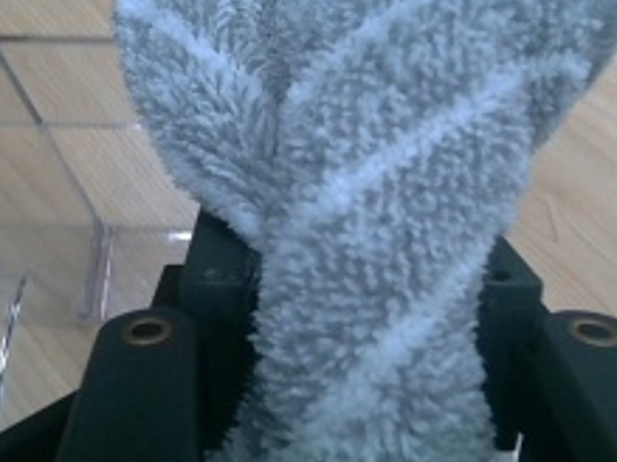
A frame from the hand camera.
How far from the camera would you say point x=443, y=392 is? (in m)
Its depth is about 0.073 metres.
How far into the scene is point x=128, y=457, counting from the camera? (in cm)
About 5.4 centimetres from the camera.
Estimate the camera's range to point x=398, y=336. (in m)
Maybe 0.073 metres.
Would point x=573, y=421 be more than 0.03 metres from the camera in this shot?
yes
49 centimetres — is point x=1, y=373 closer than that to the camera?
yes
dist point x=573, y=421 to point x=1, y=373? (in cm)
Somewhere around 23.2 centimetres.
